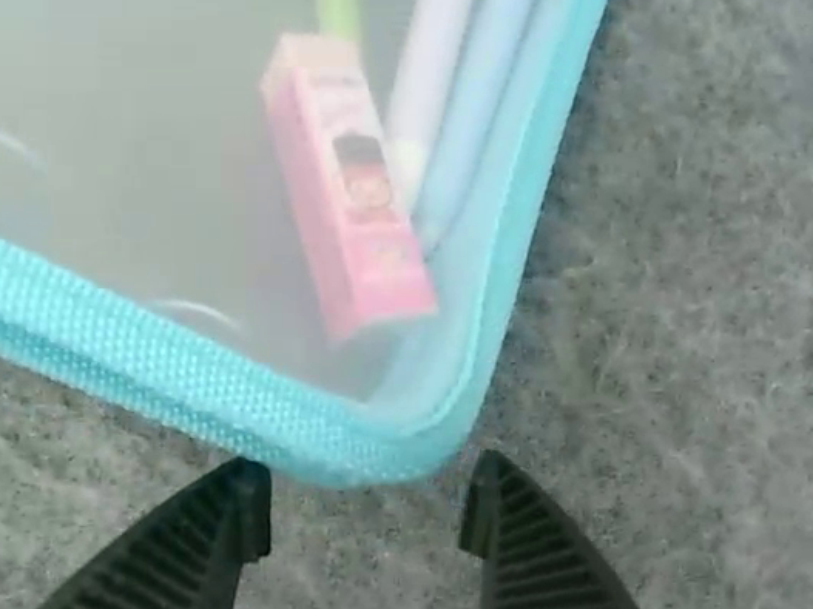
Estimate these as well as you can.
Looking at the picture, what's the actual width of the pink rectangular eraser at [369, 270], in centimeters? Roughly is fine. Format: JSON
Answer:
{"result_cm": 2}
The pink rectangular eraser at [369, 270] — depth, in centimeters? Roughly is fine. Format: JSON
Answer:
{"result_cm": 16}
